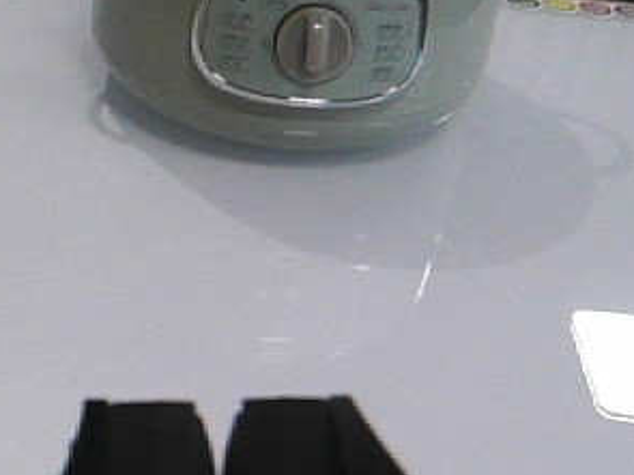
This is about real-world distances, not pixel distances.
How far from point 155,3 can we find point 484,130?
0.226 m

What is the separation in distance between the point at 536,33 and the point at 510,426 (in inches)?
16.67

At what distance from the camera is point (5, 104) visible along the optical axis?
612 mm

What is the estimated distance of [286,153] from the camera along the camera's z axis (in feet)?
1.998

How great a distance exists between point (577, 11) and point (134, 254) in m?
0.472

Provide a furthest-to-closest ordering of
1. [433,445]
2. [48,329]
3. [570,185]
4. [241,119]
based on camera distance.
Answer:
[570,185] > [241,119] > [48,329] > [433,445]

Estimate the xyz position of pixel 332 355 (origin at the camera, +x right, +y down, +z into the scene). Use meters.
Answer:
(0.006, 0.051, 0.468)

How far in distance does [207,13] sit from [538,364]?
234 mm

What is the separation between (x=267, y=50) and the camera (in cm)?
53.5

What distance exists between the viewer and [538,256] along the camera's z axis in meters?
0.556

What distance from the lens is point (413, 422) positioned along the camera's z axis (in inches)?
17.30

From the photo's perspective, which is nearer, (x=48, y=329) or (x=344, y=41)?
(x=48, y=329)

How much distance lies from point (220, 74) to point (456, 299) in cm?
16.6

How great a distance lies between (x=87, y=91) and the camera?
63.9cm

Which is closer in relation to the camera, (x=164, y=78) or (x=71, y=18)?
(x=164, y=78)

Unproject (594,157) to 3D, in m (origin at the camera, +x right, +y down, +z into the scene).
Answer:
(0.165, -0.048, 0.655)

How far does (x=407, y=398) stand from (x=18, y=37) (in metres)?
0.388

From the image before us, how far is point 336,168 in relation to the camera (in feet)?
1.977

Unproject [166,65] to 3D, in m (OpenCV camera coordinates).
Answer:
(-0.081, -0.093, 0.566)

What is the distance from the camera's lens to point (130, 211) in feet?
1.777

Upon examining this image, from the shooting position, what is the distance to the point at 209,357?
0.458 meters

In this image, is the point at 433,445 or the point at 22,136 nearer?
the point at 433,445

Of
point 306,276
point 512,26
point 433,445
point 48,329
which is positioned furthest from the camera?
point 512,26
